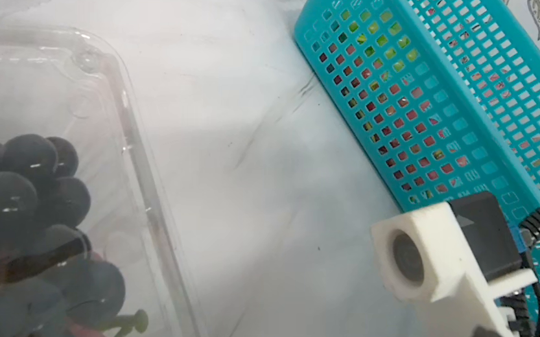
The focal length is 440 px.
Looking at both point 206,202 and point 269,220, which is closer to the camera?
point 206,202

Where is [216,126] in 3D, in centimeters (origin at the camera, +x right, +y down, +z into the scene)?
(-3.4, -2.6, 27.4)

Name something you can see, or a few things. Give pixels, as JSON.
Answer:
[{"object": "clear container", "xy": [112, 108]}]

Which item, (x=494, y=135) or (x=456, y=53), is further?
(x=456, y=53)

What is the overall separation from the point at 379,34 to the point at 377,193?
0.117m

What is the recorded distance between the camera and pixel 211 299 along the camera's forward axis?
0.741 ft

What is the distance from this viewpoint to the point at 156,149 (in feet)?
0.783

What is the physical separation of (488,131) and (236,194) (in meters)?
0.155

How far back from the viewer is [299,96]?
341 mm

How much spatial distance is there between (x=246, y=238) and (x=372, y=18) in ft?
0.545

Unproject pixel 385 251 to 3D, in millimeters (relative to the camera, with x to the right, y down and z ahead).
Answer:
(46, 30, 181)

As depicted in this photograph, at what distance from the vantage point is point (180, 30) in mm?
288

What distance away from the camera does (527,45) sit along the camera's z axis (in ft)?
1.474

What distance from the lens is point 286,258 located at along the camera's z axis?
10.52 inches

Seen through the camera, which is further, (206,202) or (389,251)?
(206,202)

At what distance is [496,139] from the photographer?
26.5cm

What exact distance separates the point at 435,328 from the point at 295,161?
0.157 meters

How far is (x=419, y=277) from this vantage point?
6.60 inches
